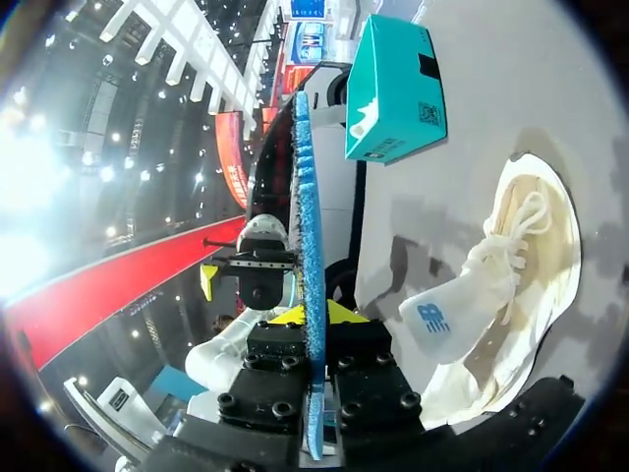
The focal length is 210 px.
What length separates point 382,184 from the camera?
2.262ft

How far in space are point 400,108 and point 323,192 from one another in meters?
2.282

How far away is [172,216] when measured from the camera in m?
4.526

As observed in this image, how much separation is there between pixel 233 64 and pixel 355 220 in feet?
22.411

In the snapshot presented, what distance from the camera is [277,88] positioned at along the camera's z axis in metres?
5.453

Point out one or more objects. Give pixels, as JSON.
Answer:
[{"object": "sneaker", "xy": [506, 285]}]

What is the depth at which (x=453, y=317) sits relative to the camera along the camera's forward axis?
109mm

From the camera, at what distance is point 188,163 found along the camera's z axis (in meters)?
4.761

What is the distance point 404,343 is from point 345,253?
2.238 meters

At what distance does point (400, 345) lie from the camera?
0.427m

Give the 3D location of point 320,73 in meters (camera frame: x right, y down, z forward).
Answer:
(0.029, -2.152, 2.368)

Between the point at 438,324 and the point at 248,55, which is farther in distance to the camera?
the point at 248,55

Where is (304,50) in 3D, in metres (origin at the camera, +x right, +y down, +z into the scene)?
(-0.482, -5.771, 5.053)

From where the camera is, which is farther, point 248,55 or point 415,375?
point 248,55

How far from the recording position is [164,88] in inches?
131.68

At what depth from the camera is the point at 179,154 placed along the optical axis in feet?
14.526

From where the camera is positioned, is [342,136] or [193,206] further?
[193,206]

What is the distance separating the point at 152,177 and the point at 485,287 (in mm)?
5697
